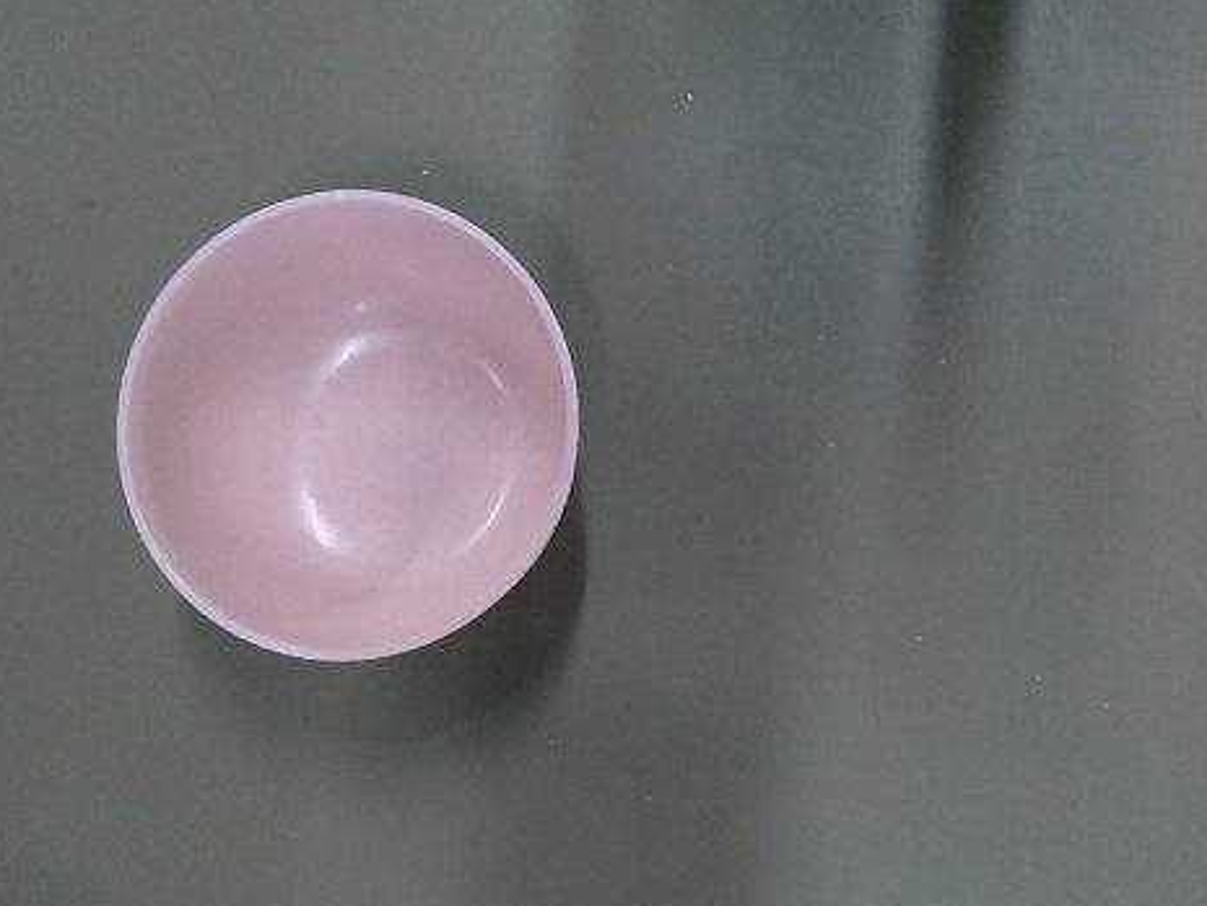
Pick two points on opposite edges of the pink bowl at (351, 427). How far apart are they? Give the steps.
True size ~ 13.7 cm
Opposite edges: (347, 190), (347, 660)
Size in the image = 660 - 190 = 470 px
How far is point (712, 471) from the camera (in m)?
0.39
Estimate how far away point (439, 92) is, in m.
0.40
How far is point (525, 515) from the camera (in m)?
0.38
